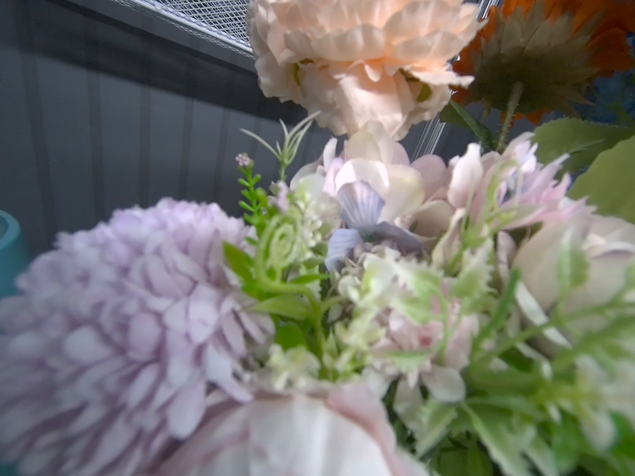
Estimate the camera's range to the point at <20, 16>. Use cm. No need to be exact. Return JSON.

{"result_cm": 30}

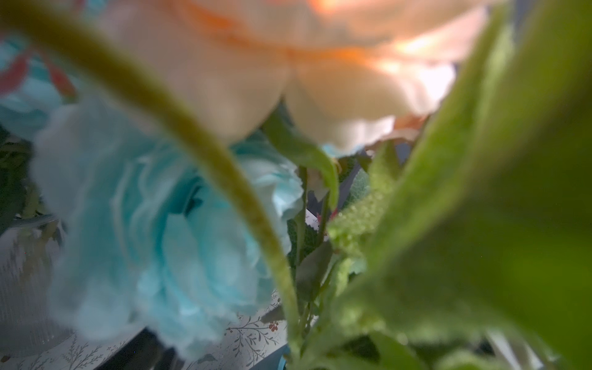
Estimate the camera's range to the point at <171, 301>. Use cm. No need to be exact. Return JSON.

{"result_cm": 6}

